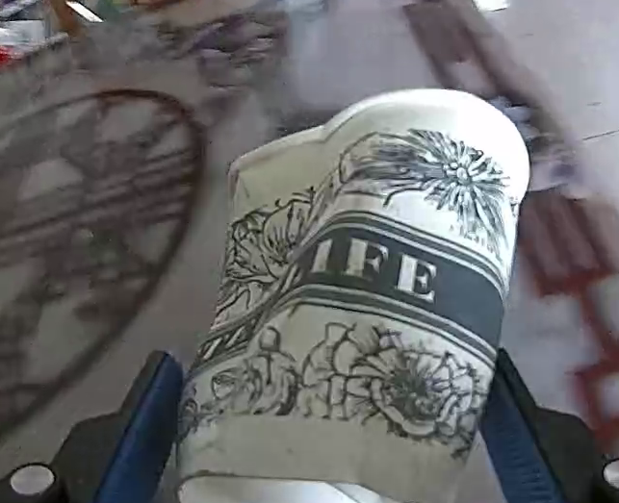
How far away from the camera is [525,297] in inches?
10.49

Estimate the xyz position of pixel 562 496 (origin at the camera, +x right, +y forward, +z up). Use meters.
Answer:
(0.035, 0.072, -0.035)

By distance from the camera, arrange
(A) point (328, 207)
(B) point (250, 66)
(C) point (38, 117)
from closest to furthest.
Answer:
1. (A) point (328, 207)
2. (B) point (250, 66)
3. (C) point (38, 117)

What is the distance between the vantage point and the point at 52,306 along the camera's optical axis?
1.206 ft

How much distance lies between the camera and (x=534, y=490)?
0.264ft

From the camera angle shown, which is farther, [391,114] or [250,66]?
[250,66]

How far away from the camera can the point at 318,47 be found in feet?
1.641

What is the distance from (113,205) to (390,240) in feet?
1.201

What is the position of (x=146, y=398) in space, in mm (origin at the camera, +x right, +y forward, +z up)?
(-29, 99, -26)

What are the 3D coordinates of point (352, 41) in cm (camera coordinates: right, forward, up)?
(3.7, 48.8, 18.0)

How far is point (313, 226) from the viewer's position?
10.6cm

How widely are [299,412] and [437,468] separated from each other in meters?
0.024

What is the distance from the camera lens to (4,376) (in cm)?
33.6

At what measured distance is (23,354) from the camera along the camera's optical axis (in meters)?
0.344

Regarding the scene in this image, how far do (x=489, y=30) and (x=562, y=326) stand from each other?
0.288 meters

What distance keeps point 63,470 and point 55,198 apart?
1.399 feet

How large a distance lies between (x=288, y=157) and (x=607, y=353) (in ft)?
0.603

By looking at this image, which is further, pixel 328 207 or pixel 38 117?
pixel 38 117

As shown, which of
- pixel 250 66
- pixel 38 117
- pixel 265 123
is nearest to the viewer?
pixel 265 123

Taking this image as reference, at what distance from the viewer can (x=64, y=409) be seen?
0.305 meters

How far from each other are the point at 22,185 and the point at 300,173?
0.463 metres

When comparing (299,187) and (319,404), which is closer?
(319,404)

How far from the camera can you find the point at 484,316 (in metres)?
0.101
